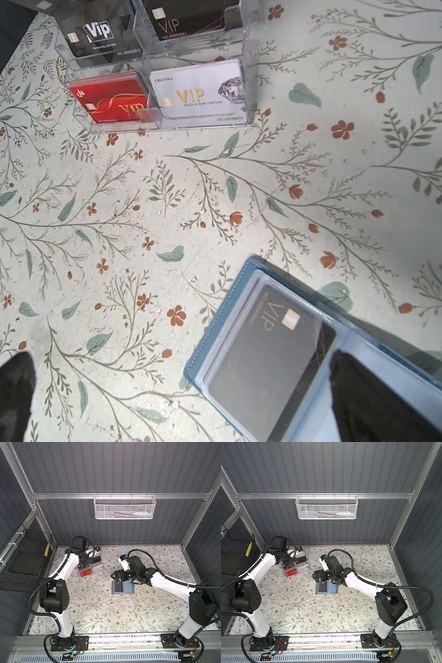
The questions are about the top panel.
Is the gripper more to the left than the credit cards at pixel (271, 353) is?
Yes.
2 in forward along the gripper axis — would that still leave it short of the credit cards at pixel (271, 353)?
Yes.
